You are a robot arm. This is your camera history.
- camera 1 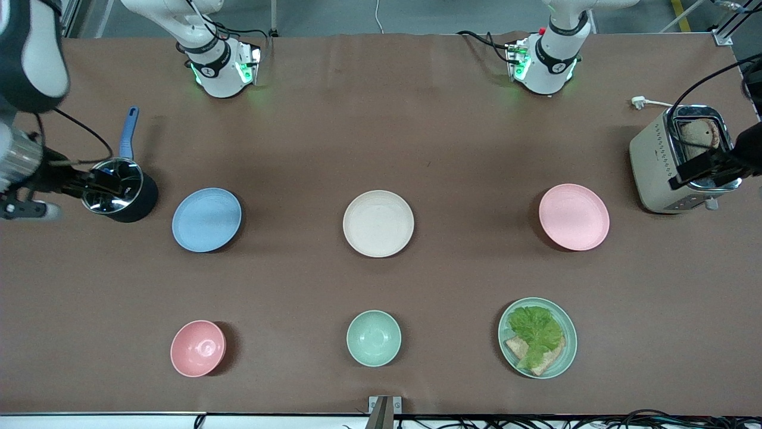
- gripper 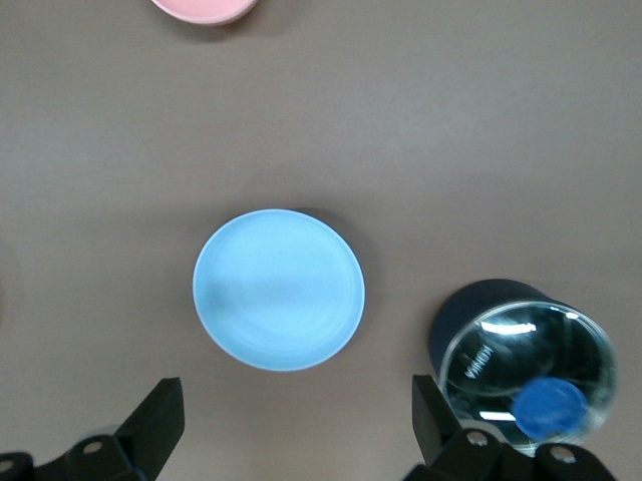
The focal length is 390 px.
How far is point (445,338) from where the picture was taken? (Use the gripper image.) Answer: About 398 mm
